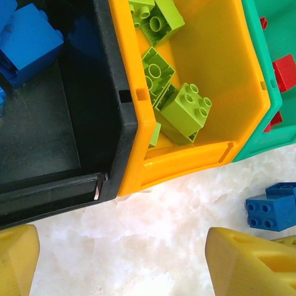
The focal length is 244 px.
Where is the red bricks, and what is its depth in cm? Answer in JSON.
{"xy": [286, 70], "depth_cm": 24.2}
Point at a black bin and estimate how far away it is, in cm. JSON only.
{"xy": [112, 123], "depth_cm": 13.2}
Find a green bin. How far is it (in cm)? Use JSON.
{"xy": [291, 25], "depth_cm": 25.9}
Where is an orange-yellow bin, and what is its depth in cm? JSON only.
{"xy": [235, 81], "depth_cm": 19.5}
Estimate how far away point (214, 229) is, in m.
0.088
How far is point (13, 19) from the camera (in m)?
0.150
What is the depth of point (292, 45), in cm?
26.1
